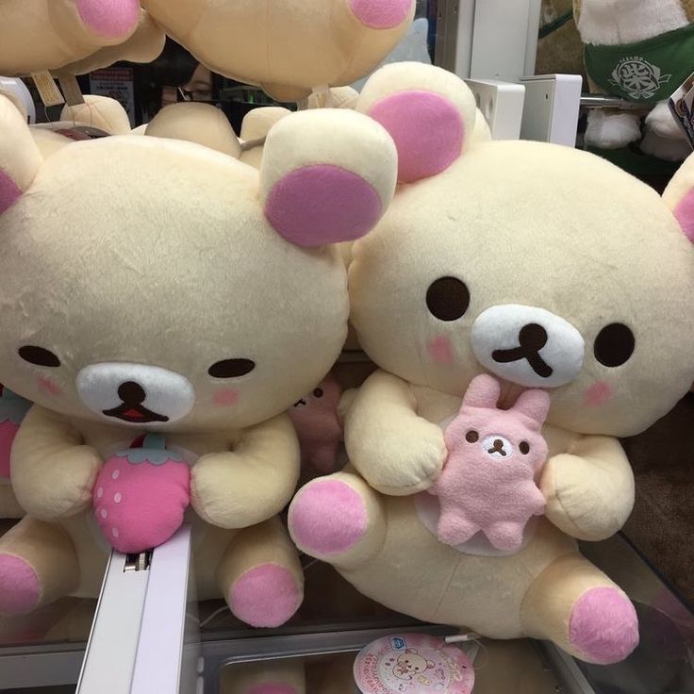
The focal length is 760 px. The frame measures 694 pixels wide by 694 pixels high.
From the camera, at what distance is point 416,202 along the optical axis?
78 centimetres

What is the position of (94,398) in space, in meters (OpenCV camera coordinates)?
(-0.23, 0.05, 0.70)

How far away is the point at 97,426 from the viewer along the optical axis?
812mm

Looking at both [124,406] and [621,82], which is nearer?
[124,406]

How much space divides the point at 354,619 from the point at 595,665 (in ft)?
0.95

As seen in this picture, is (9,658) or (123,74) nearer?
(9,658)

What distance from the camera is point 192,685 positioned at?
30.6 inches

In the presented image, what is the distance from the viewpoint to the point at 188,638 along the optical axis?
0.69 metres

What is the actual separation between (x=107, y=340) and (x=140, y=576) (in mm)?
216

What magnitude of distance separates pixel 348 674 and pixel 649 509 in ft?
2.16

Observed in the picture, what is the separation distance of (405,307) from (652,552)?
2.57 ft

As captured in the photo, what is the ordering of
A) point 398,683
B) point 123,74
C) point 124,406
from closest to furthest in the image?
1. point 124,406
2. point 398,683
3. point 123,74

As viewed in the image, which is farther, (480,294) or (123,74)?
(123,74)

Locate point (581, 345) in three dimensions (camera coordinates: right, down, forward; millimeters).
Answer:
(219, -1, 707)

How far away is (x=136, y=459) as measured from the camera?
29.7 inches

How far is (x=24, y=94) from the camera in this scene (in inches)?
40.1

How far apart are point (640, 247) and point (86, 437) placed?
61 cm

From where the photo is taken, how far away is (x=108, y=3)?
28.5 inches

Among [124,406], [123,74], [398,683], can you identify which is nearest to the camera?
[124,406]

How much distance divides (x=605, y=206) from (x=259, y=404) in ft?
1.30

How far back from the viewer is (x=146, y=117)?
1180 millimetres

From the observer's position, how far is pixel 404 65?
0.78m

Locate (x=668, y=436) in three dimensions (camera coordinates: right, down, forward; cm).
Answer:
(59, 16, 139)
